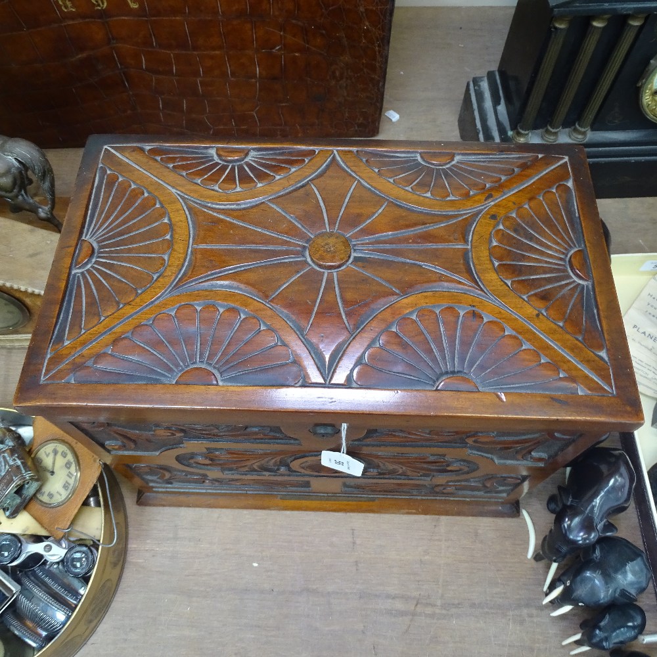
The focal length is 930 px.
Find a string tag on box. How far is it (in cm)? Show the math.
Position in the image: (342, 458)
Edge pixels: (340, 427), (354, 476)
Span in pixels = √((354 − 340)² + (476 − 427)²) = 51 px
Actual span ≈ 4.4 cm
Depth = focal length × actual span / span in pixels = 930 × 4.4 / 51 = 80.2 cm
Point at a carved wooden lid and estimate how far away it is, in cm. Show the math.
Position in the image: (334, 286)
Edge pixels: (49, 282), (610, 291)
Span in pixels = √((610 − 49)² + (291 − 282)²) = 561 px
Actual span ≈ 46.2 cm
Depth = focal length × actual span / span in pixels = 930 × 46.2 / 561 = 76.6 cm
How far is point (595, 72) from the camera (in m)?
0.942
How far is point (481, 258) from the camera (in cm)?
77.7
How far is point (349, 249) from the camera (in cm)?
77.8
